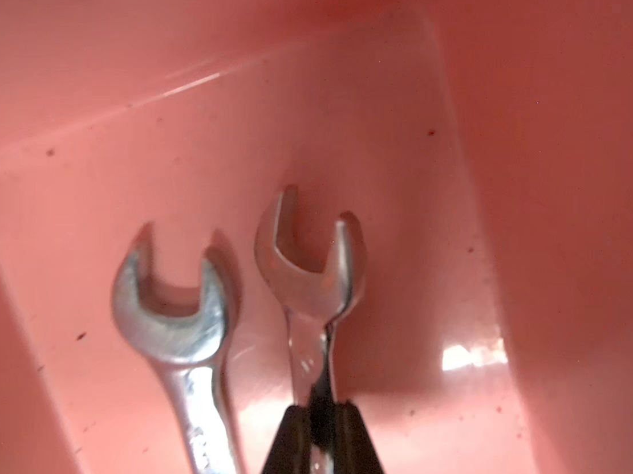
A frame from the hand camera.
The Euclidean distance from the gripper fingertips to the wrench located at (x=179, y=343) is 4.1 centimeters.
